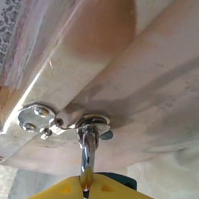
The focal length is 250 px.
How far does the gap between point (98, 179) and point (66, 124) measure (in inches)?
1.05

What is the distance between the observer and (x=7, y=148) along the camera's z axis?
12.7 centimetres

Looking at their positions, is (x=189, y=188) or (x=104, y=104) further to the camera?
(x=189, y=188)

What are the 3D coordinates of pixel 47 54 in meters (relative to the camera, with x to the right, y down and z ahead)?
(-0.014, -0.012, 0.064)

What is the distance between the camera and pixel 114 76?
7.2 cm

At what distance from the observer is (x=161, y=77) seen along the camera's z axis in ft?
0.236

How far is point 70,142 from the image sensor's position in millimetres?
124

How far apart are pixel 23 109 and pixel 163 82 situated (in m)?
0.047

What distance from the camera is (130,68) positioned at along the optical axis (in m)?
0.069

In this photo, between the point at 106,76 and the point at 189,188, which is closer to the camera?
the point at 106,76

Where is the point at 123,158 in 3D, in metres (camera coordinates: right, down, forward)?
(0.014, 0.034, 0.145)

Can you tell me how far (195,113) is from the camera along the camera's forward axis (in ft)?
0.298

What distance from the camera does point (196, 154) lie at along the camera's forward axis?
120 millimetres

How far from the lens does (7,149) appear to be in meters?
0.128

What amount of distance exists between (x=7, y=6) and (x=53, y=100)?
66.6 cm

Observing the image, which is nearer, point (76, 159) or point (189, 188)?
point (189, 188)

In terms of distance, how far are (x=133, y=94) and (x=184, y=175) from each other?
6.4 centimetres
